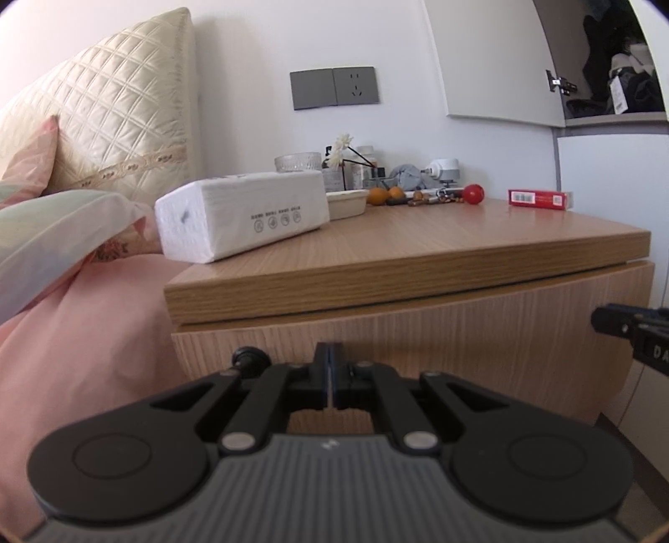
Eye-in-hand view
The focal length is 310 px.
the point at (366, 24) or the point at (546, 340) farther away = The point at (366, 24).
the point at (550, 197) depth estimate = 298 mm.
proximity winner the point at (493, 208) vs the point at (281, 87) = The point at (493, 208).
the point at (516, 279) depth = 168 mm.
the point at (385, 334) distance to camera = 163 mm.
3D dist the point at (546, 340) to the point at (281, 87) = 593 mm.
